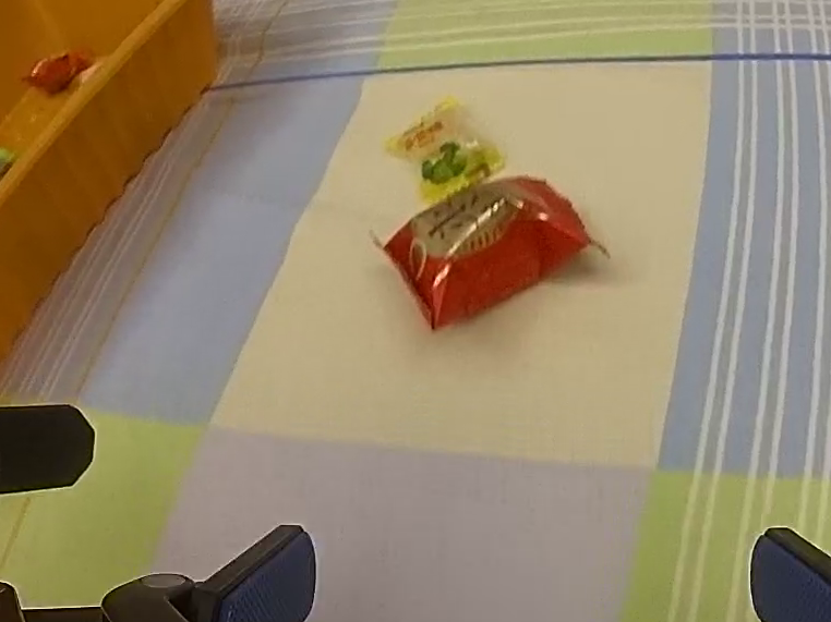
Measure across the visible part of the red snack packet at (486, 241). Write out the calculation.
Physical span ~ 3.5 cm
Endpoints: (460, 191), (514, 293)
Span in the image = sqrt((514 - 460)**2 + (293 - 191)**2) = 115 px
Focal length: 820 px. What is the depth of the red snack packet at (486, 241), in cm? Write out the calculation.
Depth = focal length * physical span / span in the image = 820 * 3.5 / 115 = 25.0 cm
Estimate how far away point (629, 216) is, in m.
0.267
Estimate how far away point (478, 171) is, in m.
0.291
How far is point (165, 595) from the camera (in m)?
0.088
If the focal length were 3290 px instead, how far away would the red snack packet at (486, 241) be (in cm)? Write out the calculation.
Depth = focal length * physical span / span in the image = 3290 * 3.5 / 115 = 100.1 cm
